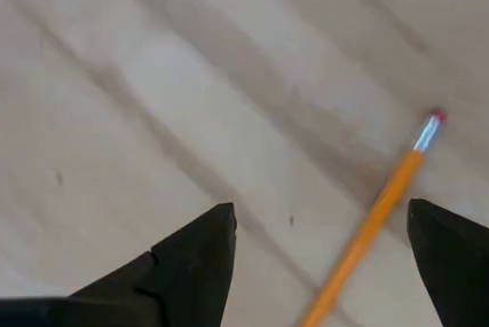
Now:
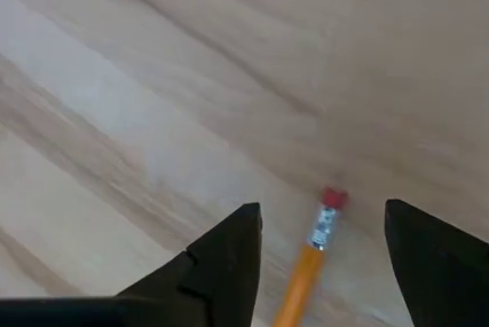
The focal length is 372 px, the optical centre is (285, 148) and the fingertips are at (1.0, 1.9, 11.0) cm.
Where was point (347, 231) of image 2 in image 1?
[442, 147]
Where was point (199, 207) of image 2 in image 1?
[324, 111]
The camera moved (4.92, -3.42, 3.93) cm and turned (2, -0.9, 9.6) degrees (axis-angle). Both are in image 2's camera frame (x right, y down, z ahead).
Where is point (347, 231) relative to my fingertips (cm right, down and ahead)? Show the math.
Same point in image 1: (442, 147)
Lens distortion: small
With the camera's turn undone = (442, 147) rotated by (-2, 0.9, -9.6) degrees = (447, 133)
Shift in x = 447 - 347 = 100 px
Pixels from centre = 447 - 285 = 162 px
Depth = (focal length * move right - pixels from centre * move ahead) / shift = (372 * 4.92 - 162 * 3.93) / 100 = (1830.24 - 636.66) / 100 = 1193.58 / 100 = 11.9 cm
Right of the camera = (x - centre x) * depth / focal length = (347 - 285) * 11.9 / 372 = 2.0 cm
Down from the camera = (y - centre y) * depth / focal length = (231 - 148) * 11.9 / 372 = 2.7 cm
Offset = (right, down, depth) - fingertips = (2.0, 2.7, 11.9) - (1.0, 1.9, 11.0) = (1.0, 0.8, 0.9) cm
Between the fingers? maybe
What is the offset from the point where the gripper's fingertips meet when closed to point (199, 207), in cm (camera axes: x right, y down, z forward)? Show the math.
Same point in image 1: (324, 111)
Lens distortion: small
With the camera's turn undone = (324, 111) rotated by (-2, 0.9, -9.6) degrees = (324, 118)
Shift in x = 324 - 199 = 125 px
Pixels from centre = 324 - 285 = 39 px
Depth = (focal length * move right - pixels from centre * move ahead) / shift = (372 * 4.92 - 39 * 3.93) / 125 = (1830.24 - 153.27) / 125 = 1676.97 / 125 = 13.4 cm
Right of the camera = (x - centre x) * depth / focal length = (199 - 285) * 13.4 / 372 = -3.1 cm
Down from the camera = (y - centre y) * depth / focal length = (207 - 148) * 13.4 / 372 = 2.1 cm
Offset = (right, down, depth) - fingertips = (-3.1, 2.1, 13.4) - (1.0, 1.9, 11.0) = (-4.1, 0.2, 2.4) cm
Between the fingers? no
